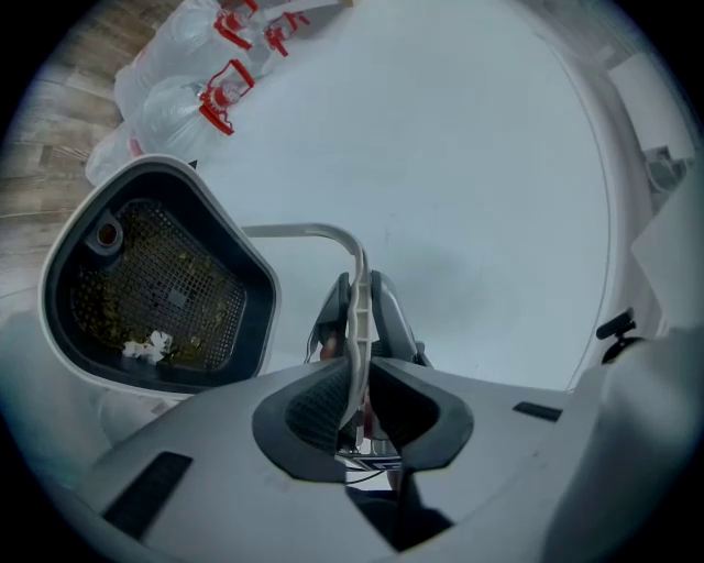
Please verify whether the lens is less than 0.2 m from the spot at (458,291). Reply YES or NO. NO
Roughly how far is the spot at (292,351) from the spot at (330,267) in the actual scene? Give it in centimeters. 29.9 cm
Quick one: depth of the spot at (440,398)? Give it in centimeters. 5.8 cm
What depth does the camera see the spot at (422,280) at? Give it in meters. 0.417 m
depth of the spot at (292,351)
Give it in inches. 19.4 in
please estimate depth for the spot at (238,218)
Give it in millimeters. 458 mm
